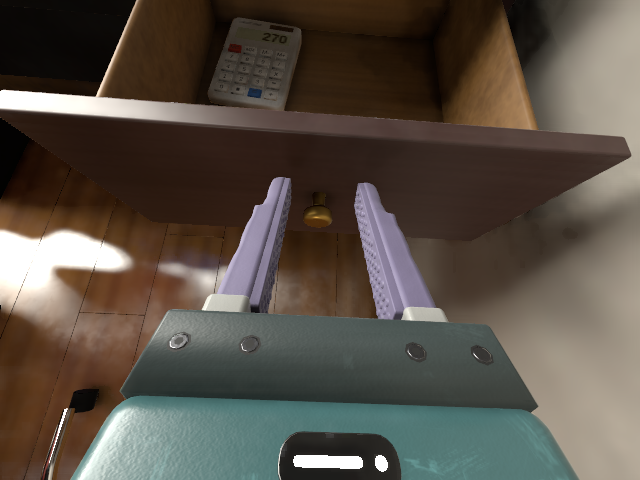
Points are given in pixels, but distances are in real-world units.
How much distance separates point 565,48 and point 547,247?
0.194 meters

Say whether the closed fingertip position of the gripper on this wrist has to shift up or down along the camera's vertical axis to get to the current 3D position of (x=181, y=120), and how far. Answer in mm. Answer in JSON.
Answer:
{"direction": "up", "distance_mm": 38}

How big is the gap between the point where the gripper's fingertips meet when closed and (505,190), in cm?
14.6

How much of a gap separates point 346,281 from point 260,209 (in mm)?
735

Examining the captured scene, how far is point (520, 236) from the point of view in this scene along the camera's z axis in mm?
292

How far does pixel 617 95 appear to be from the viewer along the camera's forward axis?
0.673ft

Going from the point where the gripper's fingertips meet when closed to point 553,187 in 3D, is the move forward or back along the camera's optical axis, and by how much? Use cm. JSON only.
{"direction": "forward", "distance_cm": 2.8}

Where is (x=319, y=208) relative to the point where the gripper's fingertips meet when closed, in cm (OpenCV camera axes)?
(-0.3, 0.6, 3.8)

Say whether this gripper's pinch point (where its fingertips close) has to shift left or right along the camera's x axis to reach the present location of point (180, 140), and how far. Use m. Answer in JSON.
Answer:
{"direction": "left", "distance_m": 0.089}

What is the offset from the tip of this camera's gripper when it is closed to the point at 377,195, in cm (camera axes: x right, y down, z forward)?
(3.1, 0.5, -1.8)

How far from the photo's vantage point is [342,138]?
15.4 cm

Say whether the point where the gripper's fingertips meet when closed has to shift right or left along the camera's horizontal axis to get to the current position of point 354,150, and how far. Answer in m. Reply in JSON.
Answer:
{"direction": "right", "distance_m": 0.020}

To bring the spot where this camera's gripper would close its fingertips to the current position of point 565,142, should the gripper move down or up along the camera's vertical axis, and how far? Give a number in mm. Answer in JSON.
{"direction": "up", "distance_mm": 29}

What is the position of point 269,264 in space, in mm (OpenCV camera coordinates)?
(-18, 9, 95)

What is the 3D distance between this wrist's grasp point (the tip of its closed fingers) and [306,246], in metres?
0.704

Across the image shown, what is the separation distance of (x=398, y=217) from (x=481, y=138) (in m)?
0.109

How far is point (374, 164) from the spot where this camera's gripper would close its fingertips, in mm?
42

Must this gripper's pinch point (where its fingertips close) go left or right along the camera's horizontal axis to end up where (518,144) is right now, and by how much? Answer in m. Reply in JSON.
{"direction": "right", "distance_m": 0.117}

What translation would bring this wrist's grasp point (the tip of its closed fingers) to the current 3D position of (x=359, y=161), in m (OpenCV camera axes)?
(0.024, -0.022, 0.008)

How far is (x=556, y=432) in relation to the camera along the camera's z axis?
0.781 ft
